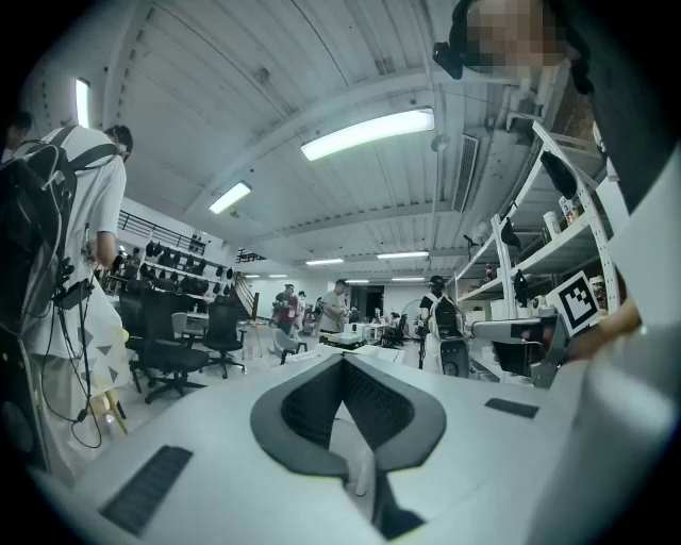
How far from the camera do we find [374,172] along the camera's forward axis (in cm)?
200.8

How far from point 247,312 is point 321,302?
131.04 inches

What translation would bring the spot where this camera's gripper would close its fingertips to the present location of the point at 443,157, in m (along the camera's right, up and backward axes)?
(1.264, 1.485, -1.410)

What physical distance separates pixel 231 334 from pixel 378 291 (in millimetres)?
3972

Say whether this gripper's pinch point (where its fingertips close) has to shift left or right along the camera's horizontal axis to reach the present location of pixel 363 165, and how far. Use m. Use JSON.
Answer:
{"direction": "right", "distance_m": 0.309}

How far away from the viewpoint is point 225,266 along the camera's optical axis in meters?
3.36

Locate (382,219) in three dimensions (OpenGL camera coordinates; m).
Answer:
(0.765, 0.955, -2.739)

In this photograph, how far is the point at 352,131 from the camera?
112.1 centimetres

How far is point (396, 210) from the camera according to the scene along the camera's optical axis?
2607 millimetres

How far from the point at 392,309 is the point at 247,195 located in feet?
15.18

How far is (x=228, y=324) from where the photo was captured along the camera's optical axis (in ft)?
7.17

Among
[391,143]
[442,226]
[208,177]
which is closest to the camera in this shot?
[391,143]

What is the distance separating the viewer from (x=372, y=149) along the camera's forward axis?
163.7 cm

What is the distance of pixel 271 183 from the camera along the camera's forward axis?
2303mm

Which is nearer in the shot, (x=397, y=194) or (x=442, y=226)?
(x=397, y=194)

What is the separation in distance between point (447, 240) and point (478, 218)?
3.338 feet

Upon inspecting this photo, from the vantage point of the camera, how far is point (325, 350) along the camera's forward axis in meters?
0.92

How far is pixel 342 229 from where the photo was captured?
3.57m

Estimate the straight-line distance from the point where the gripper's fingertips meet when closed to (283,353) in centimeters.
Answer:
173.3

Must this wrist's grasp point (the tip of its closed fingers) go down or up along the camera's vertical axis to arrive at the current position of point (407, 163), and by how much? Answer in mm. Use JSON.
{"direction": "up", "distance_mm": 1473}

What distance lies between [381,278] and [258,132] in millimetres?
4278

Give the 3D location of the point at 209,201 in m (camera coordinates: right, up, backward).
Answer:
(-2.496, 1.372, -2.431)

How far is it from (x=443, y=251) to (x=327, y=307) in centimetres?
336.1

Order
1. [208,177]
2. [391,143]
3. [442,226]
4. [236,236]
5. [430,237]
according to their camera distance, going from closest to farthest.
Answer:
[391,143]
[208,177]
[442,226]
[430,237]
[236,236]

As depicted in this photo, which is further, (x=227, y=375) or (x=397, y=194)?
(x=397, y=194)

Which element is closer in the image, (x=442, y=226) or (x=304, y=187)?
(x=304, y=187)

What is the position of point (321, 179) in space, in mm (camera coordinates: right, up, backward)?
(-267, 1414, -2212)
